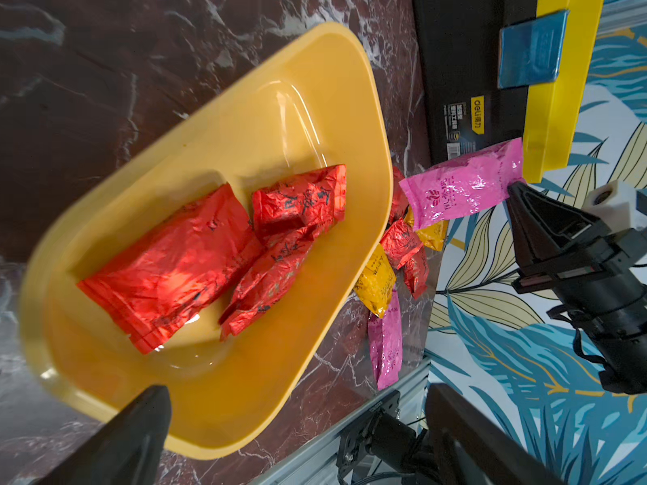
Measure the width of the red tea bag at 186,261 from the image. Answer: About 5.3 centimetres
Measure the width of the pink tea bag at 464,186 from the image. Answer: About 5.7 centimetres
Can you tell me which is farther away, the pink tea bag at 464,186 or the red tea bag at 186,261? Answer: The pink tea bag
